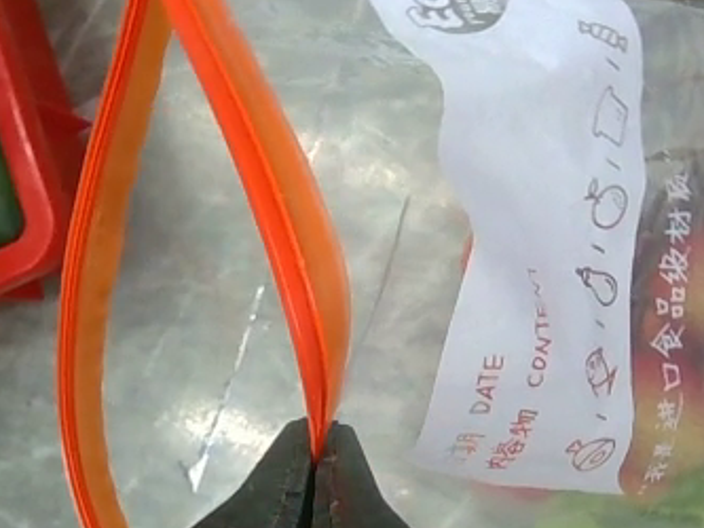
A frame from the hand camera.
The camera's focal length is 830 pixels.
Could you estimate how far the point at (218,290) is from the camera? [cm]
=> 38.8 centimeters
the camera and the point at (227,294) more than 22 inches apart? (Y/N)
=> N
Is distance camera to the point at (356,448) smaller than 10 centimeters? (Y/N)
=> N
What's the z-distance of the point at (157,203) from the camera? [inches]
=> 15.7 inches
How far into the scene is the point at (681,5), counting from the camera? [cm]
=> 33.2 centimeters
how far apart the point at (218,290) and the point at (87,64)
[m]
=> 0.131 meters
